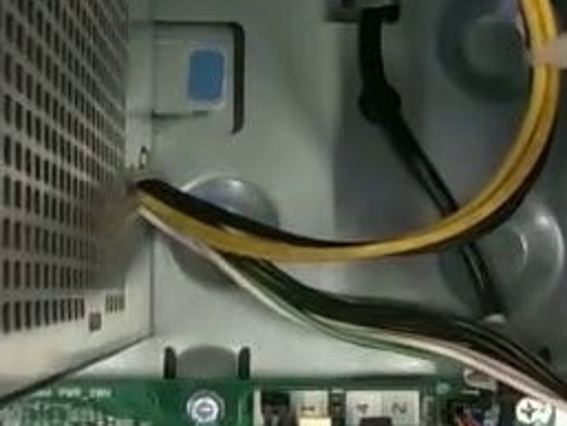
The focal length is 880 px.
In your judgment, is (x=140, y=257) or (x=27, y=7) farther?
(x=140, y=257)

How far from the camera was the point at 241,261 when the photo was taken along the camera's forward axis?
18.6cm

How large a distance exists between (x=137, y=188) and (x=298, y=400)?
0.193 feet

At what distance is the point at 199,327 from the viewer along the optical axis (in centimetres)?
20.6

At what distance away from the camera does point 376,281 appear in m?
0.209

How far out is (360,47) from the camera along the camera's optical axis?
21.3 centimetres

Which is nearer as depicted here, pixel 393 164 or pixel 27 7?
pixel 27 7

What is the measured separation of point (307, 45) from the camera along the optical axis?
0.213 metres

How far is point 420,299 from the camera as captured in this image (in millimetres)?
208

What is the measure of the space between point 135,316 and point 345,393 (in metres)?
0.051

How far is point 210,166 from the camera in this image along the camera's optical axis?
8.28 inches

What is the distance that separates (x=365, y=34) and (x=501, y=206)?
0.076m

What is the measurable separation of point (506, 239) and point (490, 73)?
4.0 cm

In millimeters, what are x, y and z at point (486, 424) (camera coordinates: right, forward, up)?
(44, 188, -46)

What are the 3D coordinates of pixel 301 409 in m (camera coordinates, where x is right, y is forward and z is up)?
(0.004, 0.193, -0.044)

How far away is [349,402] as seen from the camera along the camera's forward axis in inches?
7.62

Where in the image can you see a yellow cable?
[535, 7]
